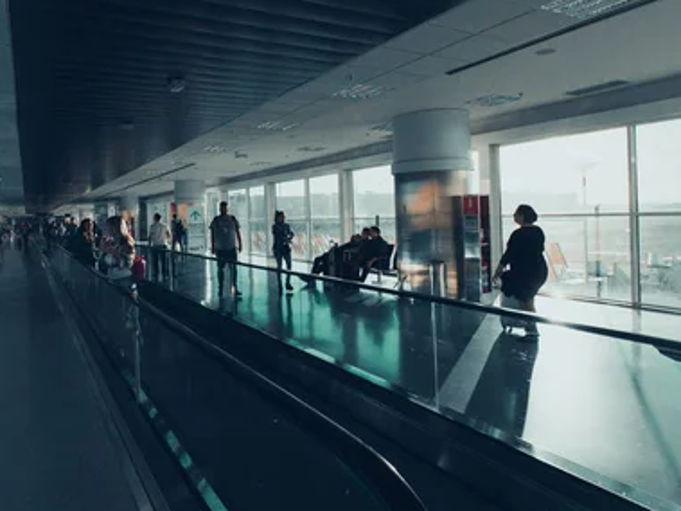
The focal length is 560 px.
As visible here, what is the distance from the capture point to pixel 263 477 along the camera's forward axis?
3651mm

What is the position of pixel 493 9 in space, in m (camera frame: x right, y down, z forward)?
(1.49, -2.41, 5.51)

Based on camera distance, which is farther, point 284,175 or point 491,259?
point 284,175

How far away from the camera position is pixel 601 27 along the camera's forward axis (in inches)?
253

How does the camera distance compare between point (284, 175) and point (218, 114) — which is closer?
point (218, 114)

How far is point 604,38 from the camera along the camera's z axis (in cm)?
689

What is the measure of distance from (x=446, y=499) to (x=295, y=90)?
21.5 feet

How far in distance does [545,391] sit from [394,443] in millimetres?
1622

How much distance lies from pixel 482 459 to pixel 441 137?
7.76 meters

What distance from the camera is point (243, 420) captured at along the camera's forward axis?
4319 mm

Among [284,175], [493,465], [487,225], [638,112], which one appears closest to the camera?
[493,465]

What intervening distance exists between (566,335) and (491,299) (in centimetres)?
592

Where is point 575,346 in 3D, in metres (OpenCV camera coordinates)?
(2.43, 0.93, 6.14)

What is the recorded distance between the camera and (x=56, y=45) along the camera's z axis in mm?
4811

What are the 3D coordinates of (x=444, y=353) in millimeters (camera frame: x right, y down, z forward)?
(1063, 1003, 6007)

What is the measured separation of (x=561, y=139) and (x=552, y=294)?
3.47 m

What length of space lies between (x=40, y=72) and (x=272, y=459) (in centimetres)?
457

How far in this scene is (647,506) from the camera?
290 centimetres

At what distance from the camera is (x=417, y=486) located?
12.5 ft

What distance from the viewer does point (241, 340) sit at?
8.22 metres

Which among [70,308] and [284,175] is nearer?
[70,308]

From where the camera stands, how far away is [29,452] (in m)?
3.97

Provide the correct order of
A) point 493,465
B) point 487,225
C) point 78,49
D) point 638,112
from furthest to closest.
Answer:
point 487,225
point 638,112
point 78,49
point 493,465
